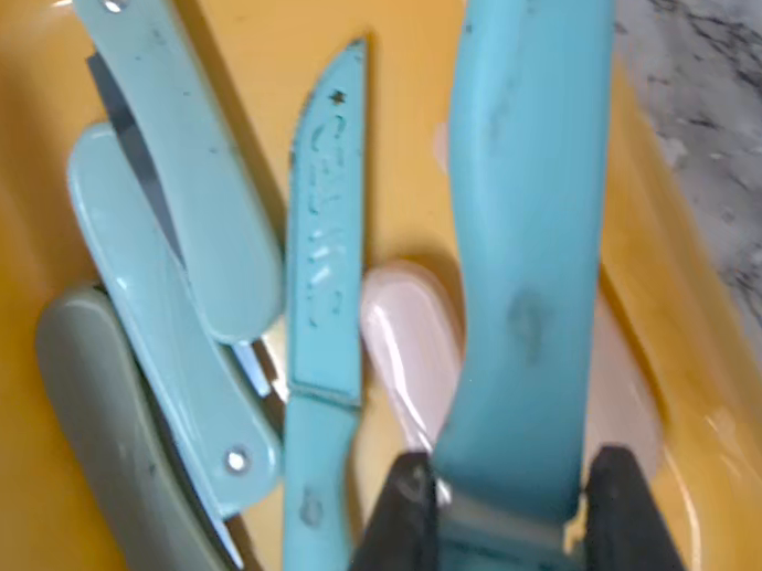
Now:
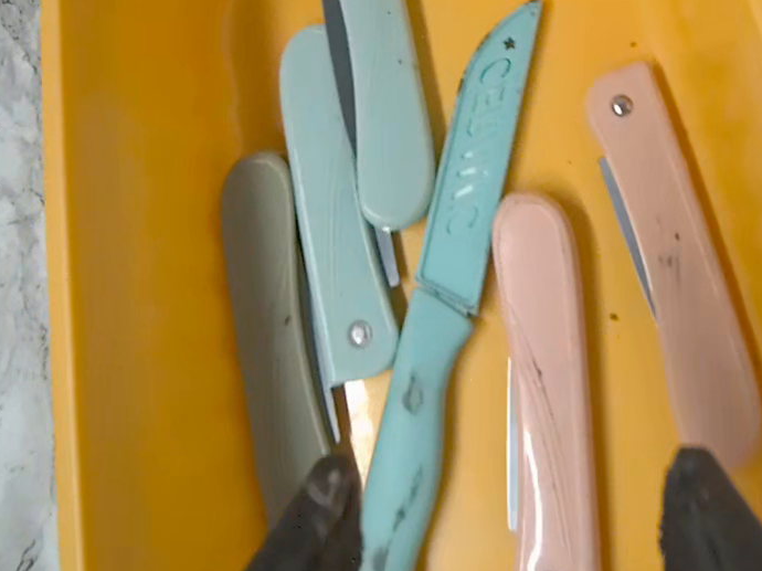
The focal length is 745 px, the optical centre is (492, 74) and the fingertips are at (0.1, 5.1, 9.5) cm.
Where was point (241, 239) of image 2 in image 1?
[73, 395]
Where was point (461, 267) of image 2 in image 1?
[334, 359]
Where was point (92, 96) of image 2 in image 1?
out of view
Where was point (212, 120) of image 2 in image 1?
out of view
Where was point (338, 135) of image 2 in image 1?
[159, 249]
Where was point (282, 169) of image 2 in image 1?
[101, 305]
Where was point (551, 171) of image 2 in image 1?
[412, 230]
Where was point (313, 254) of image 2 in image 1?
[163, 389]
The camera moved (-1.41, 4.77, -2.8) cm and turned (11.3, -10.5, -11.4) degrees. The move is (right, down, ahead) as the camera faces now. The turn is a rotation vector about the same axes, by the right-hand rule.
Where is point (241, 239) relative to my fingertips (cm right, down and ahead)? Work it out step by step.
Same point in image 1: (73, 395)
Lens distortion: small
Corrected for the turn = (73, 395) rotated by (-11.3, 10.5, 11.4) degrees = (139, 466)
Shift in y = 466 − 239 = 227 px
Pixels from centre = 466 − 74 = 392 px
Depth = (focal length × move down − pixels from centre × move ahead) ÷ shift = (745 × 4.77 − 392 × (-2.8)) ÷ 227 = (3553.65 − (-1097.6)) ÷ 227 = 4651.25 ÷ 227 = 20.5 cm
Right of the camera ≈ -6.9 cm
Down from the camera ≈ 4.2 cm
From the fingertips = (right, down, depth) − fingertips = (-6.9, 4.2, 20.5) − (0.1, 5.1, 9.5) = (-7.0, -0.9, 11.0) cm
Would the fingertips close on that exact spot? no
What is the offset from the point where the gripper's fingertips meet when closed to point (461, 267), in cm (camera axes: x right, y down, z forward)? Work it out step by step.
Same point in image 1: (334, 359)
Lens distortion: small
Corrected for the turn = (334, 359) rotated by (-11.3, 10.5, 11.4) degrees = (392, 504)
Shift in y = 504 − 267 = 237 px
Pixels from centre = 504 − 74 = 430 px
Depth = (focal length × move down − pixels from centre × move ahead) ÷ shift = (745 × 4.77 − 430 × (-2.8)) ÷ 237 = (3553.65 − (-1204)) ÷ 237 = 4757.65 ÷ 237 = 20.1 cm
Right of the camera ≈ -0.8 cm
Down from the camera ≈ 4.9 cm
From the fingertips = (right, down, depth) − fingertips = (-0.8, 4.9, 20.1) − (0.1, 5.1, 9.5) = (-0.9, -0.2, 10.6) cm
Would the fingertips close on that exact spot? no
